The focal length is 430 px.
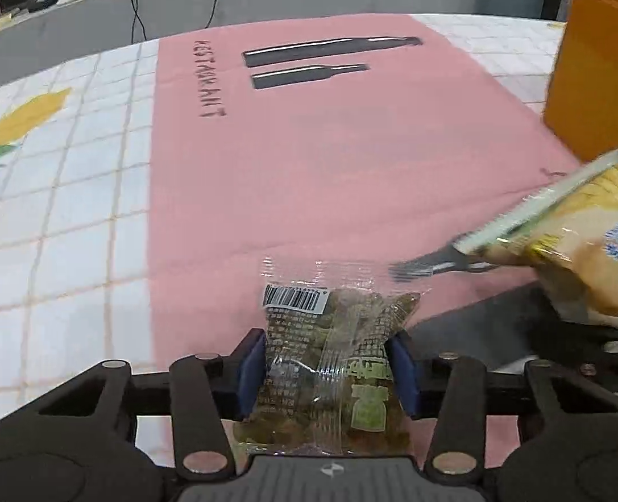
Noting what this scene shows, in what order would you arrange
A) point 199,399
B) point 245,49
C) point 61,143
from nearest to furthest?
point 199,399 < point 61,143 < point 245,49

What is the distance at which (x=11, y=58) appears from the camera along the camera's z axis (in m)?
1.09

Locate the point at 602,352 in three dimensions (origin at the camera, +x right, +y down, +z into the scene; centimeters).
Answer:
(9.4, 3.4, 11.1)

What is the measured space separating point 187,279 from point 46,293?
0.268ft

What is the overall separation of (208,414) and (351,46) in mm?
374

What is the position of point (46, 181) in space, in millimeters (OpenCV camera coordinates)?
(-185, -47, 255)

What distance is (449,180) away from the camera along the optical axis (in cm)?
23.9

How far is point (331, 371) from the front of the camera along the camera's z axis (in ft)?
0.44

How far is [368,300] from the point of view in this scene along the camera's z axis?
15.0 cm

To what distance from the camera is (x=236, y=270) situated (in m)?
0.20

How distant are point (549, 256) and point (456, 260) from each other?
65 millimetres

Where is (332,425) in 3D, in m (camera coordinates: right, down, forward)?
(0.007, 0.056, 0.128)

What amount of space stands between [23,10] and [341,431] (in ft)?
5.66

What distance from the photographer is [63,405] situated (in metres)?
0.08

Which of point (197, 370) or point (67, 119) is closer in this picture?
point (197, 370)

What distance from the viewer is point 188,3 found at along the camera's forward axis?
46.51 inches

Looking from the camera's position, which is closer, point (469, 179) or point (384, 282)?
point (384, 282)

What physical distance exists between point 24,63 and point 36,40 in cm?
9.9

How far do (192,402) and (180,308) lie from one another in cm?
11.3

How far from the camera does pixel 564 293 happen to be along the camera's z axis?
0.14m

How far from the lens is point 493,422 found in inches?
5.60

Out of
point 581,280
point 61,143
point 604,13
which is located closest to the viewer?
point 581,280
